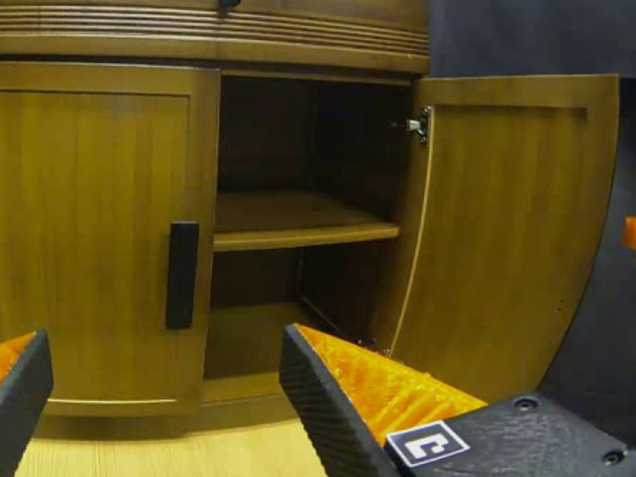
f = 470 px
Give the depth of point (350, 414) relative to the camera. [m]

0.111 m.

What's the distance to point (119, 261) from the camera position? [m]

0.442 m.

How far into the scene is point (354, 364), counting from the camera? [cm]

13.9 cm.

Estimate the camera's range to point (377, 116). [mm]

615 mm.

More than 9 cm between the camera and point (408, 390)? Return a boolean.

True

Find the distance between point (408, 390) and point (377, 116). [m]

0.548 m.

